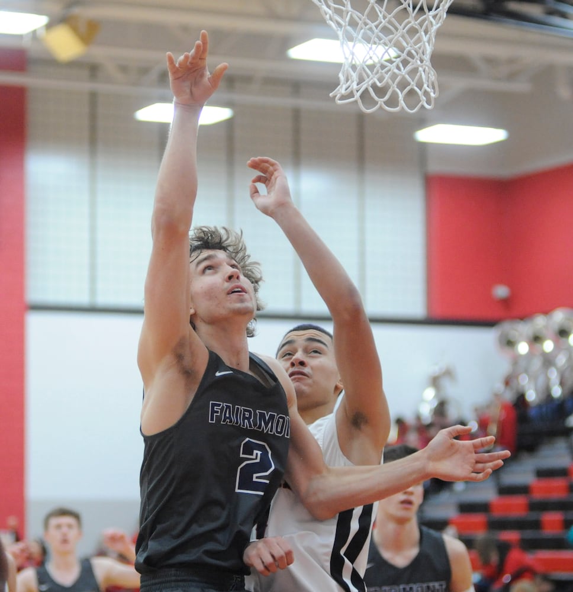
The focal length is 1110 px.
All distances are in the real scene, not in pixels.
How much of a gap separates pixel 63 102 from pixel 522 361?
8347 mm

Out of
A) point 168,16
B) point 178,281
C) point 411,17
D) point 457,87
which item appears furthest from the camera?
point 457,87

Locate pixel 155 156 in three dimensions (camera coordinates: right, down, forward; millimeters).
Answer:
(-2078, -2220, 17703)

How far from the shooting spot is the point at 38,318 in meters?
16.4

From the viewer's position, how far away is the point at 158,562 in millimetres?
3176

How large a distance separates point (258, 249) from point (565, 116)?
18.9ft

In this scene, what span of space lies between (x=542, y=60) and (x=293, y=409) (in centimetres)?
1360

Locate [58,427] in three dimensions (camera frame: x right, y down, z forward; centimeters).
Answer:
(-333, 191, 1620)

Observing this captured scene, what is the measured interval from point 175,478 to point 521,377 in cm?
1510

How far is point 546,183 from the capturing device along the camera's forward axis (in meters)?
19.5

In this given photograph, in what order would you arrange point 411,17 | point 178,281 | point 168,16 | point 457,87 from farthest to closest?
point 457,87
point 168,16
point 411,17
point 178,281

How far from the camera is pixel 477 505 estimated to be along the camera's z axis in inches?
629

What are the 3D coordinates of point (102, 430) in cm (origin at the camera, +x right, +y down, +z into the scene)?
(-272, 199, 1641)

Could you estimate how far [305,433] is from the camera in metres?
3.63

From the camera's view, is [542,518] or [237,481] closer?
[237,481]

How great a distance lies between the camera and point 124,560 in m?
10.3

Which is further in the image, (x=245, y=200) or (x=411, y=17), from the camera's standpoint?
(x=245, y=200)

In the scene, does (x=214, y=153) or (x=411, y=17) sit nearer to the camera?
(x=411, y=17)

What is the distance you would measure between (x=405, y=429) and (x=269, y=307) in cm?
311

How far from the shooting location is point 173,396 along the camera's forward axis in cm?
323

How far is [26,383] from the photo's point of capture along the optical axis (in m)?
16.1

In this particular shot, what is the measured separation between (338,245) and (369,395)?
49.5 ft

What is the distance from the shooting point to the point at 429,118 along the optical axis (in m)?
19.1
